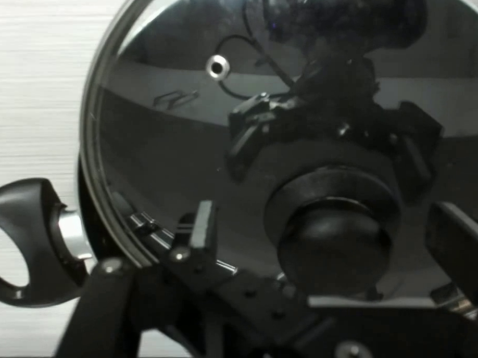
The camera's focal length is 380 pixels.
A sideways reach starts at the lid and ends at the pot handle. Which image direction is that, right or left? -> Left.
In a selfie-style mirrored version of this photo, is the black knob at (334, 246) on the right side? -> No.
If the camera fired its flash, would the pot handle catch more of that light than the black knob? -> No.
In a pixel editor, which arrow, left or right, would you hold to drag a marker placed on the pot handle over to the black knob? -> Right.
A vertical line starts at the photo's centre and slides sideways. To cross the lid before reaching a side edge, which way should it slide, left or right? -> Right.
